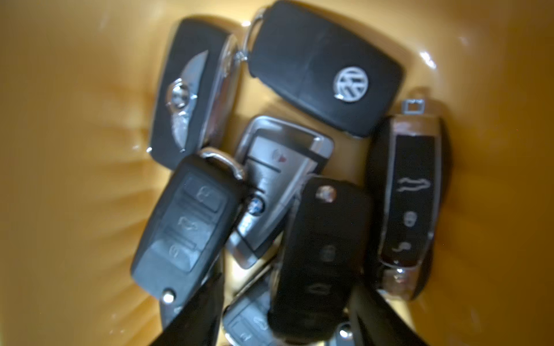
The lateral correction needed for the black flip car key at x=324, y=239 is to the right.
